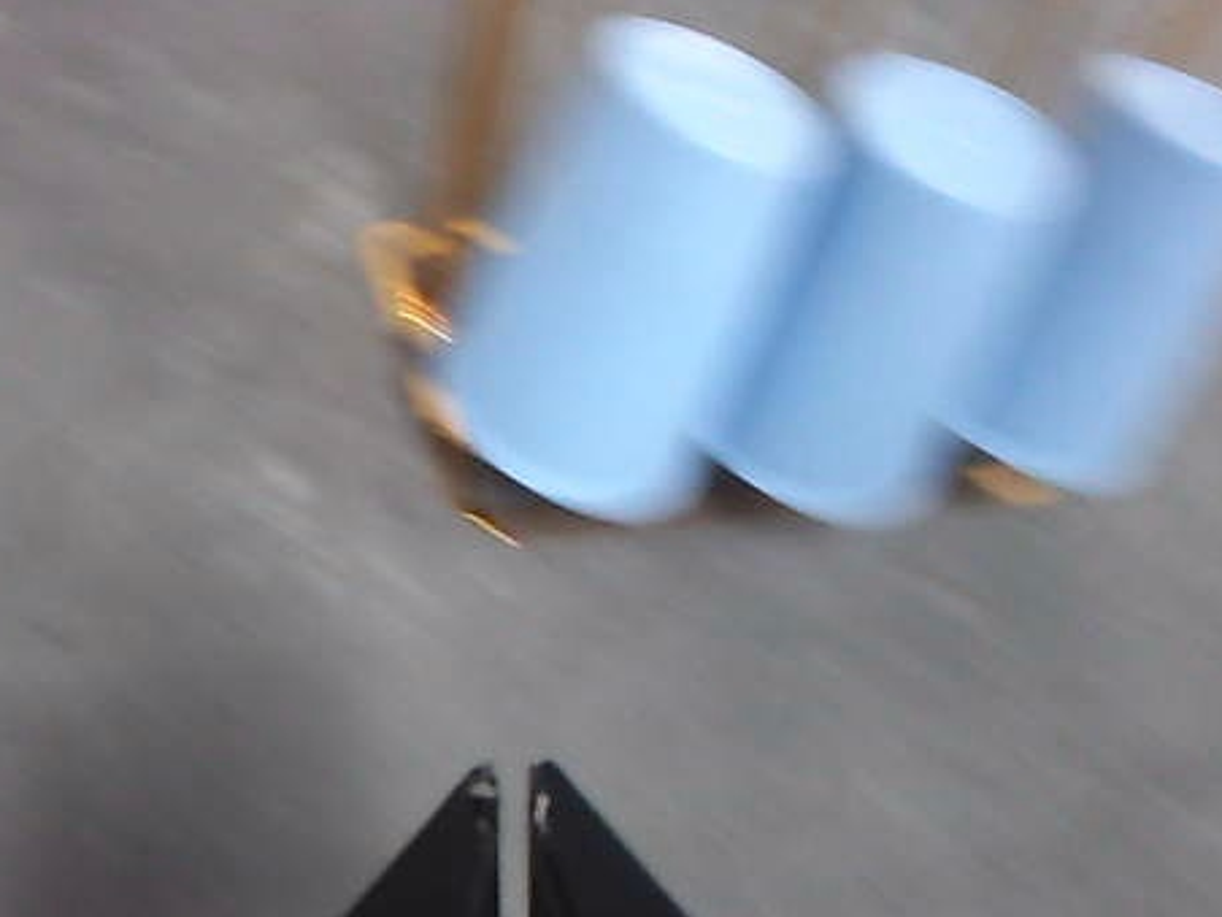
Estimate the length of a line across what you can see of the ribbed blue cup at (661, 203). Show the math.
Physical span ~ 12.5 cm
Edge pixels: (535, 490), (731, 47)
Span in pixels = sqrt((731 - 535)**2 + (490 - 47)**2) = 484 px
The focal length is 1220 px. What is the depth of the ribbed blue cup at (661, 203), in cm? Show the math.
Depth = focal length * physical span / span in pixels = 1220 * 12.5 / 484 = 31.5 cm
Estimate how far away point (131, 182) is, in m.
0.442
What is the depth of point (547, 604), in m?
0.382
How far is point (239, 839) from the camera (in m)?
0.317
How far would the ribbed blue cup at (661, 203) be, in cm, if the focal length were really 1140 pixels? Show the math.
Depth = focal length * physical span / span in pixels = 1140 * 12.5 / 484 = 29.4 cm
